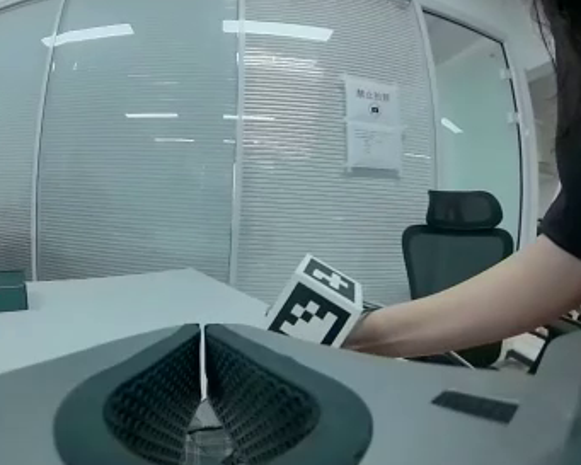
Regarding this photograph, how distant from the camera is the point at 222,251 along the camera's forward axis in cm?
116.9

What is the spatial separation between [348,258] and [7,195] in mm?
1852

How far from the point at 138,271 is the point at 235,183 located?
0.64 meters

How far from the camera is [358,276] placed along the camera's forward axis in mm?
1354

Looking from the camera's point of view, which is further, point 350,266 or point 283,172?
point 350,266

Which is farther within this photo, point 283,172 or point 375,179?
point 375,179

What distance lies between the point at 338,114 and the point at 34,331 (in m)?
1.42

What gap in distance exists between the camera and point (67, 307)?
50.1 cm

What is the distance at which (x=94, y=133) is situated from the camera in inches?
36.60

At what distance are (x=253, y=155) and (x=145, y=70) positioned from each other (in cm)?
69.2

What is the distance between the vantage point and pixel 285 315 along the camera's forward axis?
21.5 cm

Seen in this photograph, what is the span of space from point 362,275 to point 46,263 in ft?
5.37

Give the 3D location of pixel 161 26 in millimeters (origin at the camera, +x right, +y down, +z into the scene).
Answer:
(-580, -1059, 944)

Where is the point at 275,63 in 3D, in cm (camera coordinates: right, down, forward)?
(-2.8, -81.5, 112.3)

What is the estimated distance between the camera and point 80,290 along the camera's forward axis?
61.1 cm

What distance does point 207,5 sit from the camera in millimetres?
994

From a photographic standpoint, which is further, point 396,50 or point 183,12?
point 396,50

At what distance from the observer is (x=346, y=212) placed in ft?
4.26

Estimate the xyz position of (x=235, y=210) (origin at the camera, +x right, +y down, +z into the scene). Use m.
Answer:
(-0.242, -0.099, 1.153)

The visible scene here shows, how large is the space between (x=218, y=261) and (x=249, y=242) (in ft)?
0.55

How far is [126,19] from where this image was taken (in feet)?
2.90
